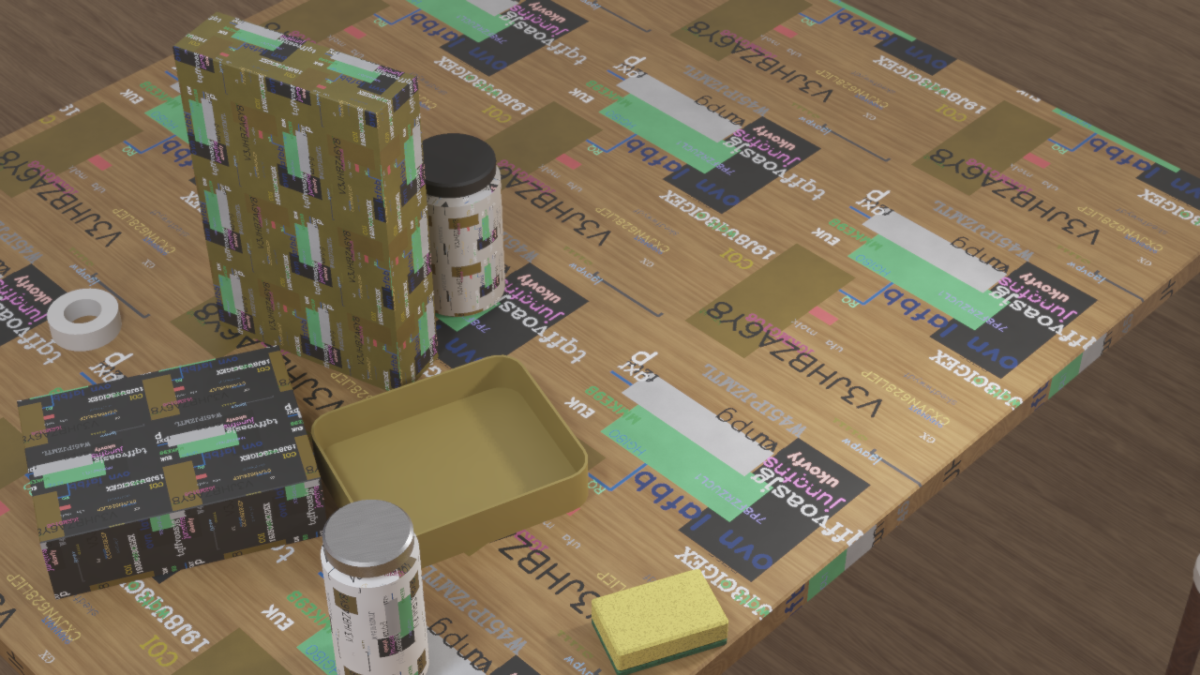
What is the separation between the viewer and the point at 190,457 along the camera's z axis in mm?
1489

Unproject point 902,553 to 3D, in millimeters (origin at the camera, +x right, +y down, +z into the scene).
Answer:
(423, 302, 2764)

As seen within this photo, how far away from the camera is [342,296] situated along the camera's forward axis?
1588 millimetres

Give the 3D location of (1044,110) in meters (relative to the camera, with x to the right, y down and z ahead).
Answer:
(0.435, -0.222, 1.933)

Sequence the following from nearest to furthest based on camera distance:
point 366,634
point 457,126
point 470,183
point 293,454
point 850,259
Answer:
point 366,634
point 293,454
point 470,183
point 850,259
point 457,126

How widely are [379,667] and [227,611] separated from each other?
0.509ft

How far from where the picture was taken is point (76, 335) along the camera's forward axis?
1660mm

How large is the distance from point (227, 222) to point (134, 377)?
0.148 meters

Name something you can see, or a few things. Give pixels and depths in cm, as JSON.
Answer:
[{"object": "sponge", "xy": [659, 622], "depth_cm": 141.8}, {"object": "jar", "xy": [374, 591], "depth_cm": 131.5}]

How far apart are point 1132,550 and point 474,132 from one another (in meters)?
1.320

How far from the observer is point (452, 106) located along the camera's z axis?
6.355ft

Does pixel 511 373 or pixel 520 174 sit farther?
pixel 520 174

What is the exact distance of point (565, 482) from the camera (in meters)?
1.510

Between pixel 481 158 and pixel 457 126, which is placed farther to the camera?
pixel 457 126

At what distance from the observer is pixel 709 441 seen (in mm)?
1592

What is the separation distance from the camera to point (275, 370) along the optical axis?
5.121 feet

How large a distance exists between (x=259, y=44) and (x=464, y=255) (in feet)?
0.848

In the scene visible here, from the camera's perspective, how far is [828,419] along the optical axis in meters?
1.611
